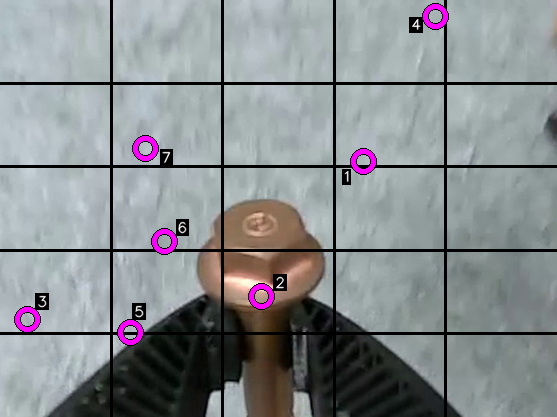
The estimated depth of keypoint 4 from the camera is 10.8 inches.
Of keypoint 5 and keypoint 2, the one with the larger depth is keypoint 5.
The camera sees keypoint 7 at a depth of 10.3 inches.
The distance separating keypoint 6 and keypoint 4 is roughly 5.8 inches.
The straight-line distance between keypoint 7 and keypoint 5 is 2.9 inches.
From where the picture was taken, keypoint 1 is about 10.4 inches away.
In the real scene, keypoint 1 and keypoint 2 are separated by 6.1 inches, point to point.
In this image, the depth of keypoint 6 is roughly 10.1 inches.
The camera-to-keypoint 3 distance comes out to 9.8 inches.
